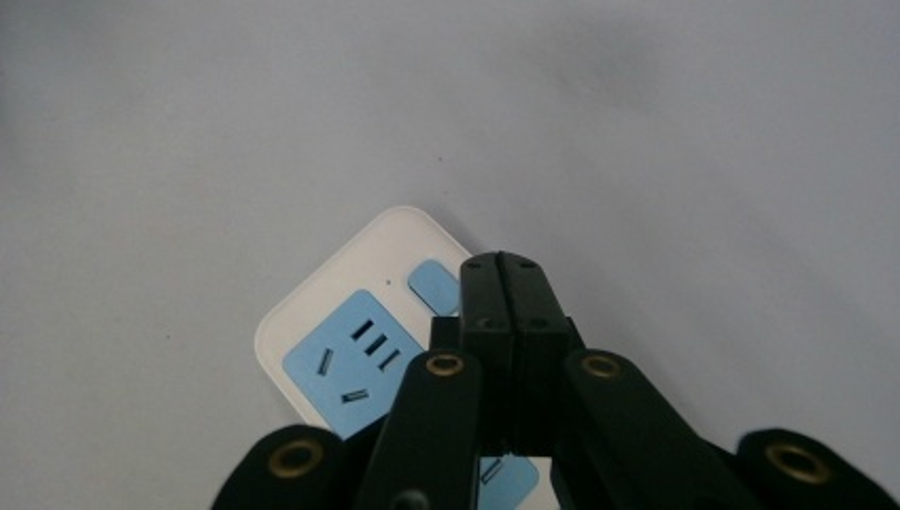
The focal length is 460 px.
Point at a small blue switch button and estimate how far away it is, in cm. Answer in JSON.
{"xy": [431, 281], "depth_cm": 14.1}
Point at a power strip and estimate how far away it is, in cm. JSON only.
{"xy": [342, 334], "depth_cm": 13.9}
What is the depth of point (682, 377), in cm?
15.5
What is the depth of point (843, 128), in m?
0.178
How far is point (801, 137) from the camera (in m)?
0.179
